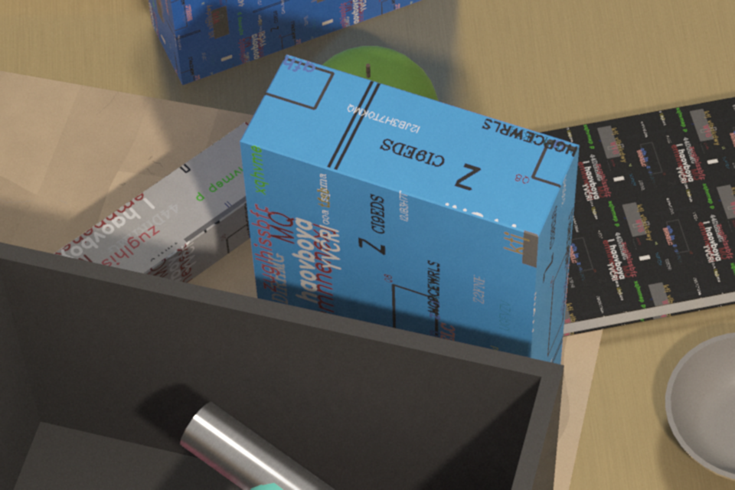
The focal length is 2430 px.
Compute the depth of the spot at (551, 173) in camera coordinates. approximately 120 cm
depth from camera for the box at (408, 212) approximately 120 cm
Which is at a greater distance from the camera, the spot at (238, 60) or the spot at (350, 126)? the spot at (238, 60)
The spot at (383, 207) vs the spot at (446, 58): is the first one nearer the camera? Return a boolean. true
